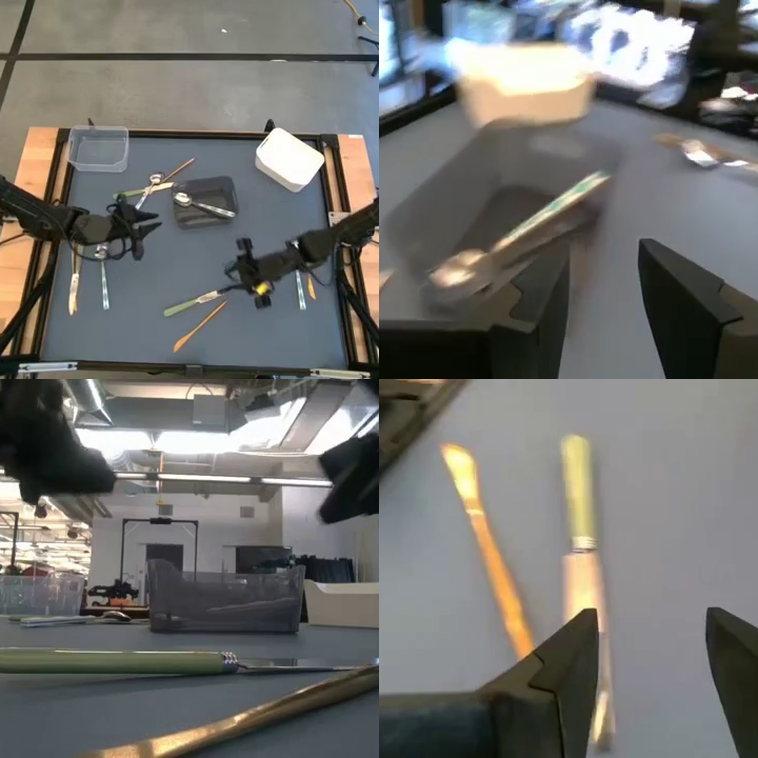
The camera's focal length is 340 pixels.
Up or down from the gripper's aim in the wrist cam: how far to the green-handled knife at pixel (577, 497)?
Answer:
Up 1.6 cm.
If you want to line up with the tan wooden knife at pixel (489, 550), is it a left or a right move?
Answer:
Left.
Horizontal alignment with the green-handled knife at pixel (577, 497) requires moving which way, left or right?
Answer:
Left.
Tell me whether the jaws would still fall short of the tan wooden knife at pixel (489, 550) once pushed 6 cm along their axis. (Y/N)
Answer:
Y.
